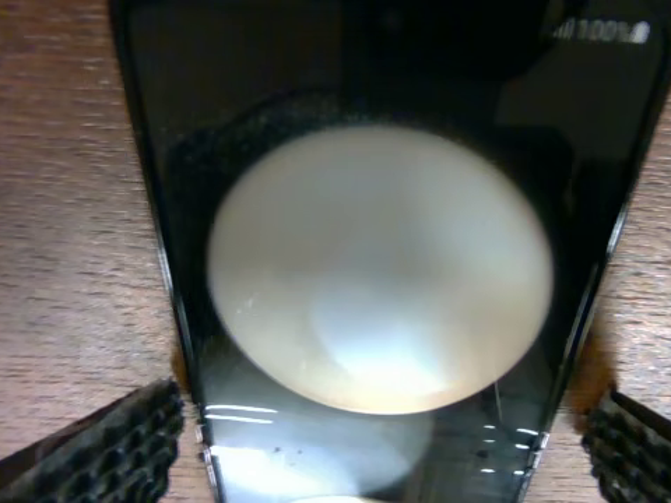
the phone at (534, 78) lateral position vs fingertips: Right: 21 mm
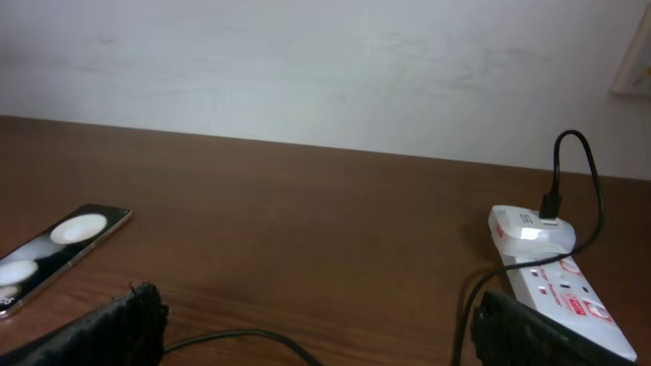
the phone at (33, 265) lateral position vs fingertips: Left: 298 mm
